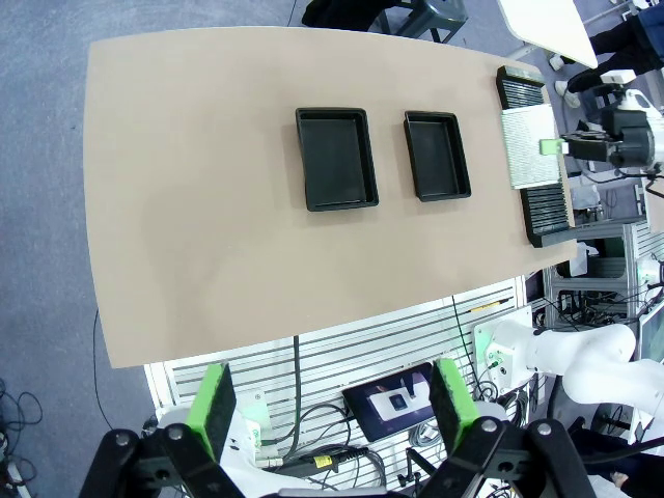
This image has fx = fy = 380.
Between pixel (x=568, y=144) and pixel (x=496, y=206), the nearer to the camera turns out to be pixel (x=568, y=144).
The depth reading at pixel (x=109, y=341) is 53.4 cm.
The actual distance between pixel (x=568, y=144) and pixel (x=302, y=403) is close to 72.7 cm.
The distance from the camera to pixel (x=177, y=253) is 58.1 cm.
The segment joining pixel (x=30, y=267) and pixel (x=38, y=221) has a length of 18.4 cm.
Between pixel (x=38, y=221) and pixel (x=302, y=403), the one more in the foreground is pixel (x=302, y=403).
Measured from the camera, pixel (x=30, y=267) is 113.4 cm away.
